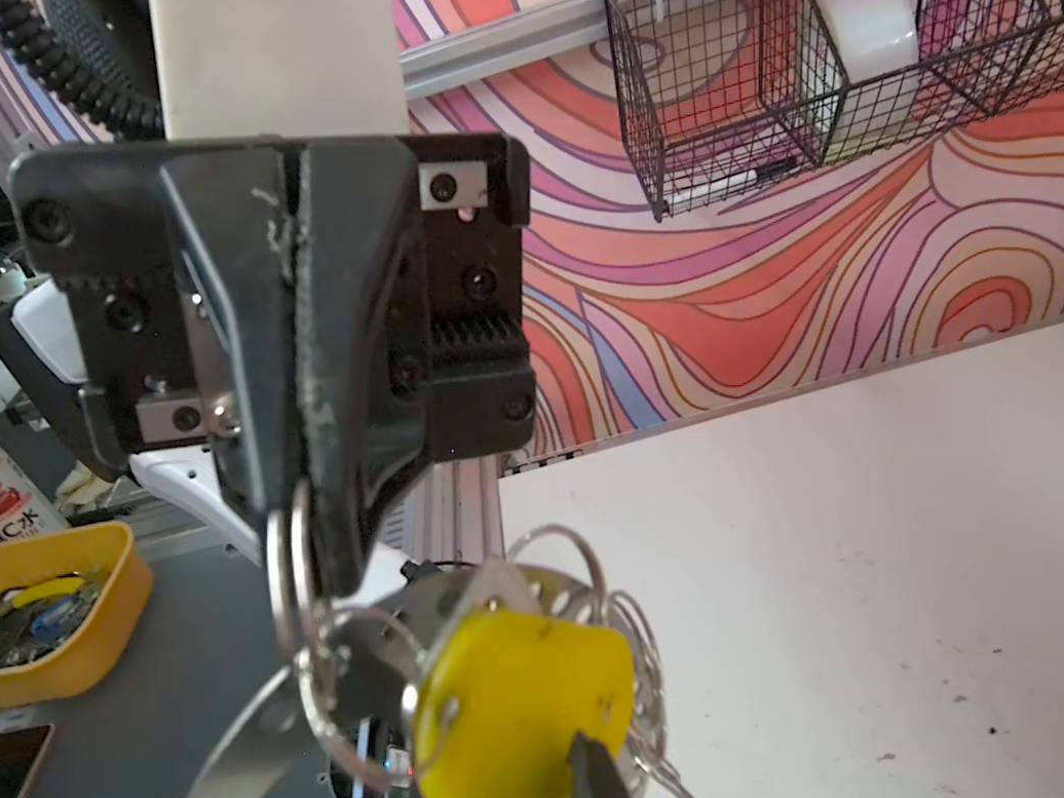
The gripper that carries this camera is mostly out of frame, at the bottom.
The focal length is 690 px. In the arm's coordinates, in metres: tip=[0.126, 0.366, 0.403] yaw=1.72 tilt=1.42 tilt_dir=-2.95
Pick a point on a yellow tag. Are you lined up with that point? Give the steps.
Yellow tag: pixel (522, 711)
Going straight down, the gripper lands at: (498, 783)
Offset right in the image ≈ 0.006 m
Offset up in the image ≈ 0.001 m
Image right, in the arm's axes = (cos(yaw), sin(yaw)) = (cos(1.72), sin(1.72)) = (-0.149, 0.989)
Image up, in the arm's axes = (-sin(yaw), cos(yaw)) = (-0.989, -0.149)
Move = offset right * image right + offset up * image up = 0.006 * (-0.149, 0.989) + 0.001 * (-0.989, -0.149) = (-0.002, 0.006) m
Target = tip + move = (0.126, 0.366) + (-0.002, 0.006) = (0.124, 0.372) m
Length of the move = sqrt((-0.002)^2 + 0.006^2) = 0.006 m
Lined up (within 0.02 m)? 0.006 < 0.02, so yes
